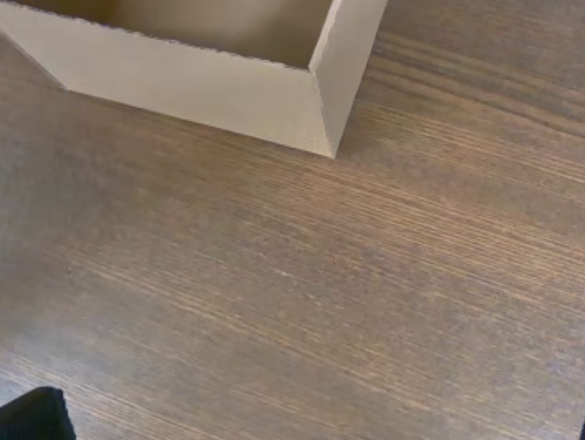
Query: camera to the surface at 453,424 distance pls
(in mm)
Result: 283 mm
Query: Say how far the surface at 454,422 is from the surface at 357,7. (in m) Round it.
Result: 0.22 m
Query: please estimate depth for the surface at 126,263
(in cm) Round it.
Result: 34 cm
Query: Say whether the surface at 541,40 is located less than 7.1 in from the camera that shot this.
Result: no
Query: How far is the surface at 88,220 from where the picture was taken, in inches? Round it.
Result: 14 in
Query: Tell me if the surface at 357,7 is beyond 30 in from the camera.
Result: no
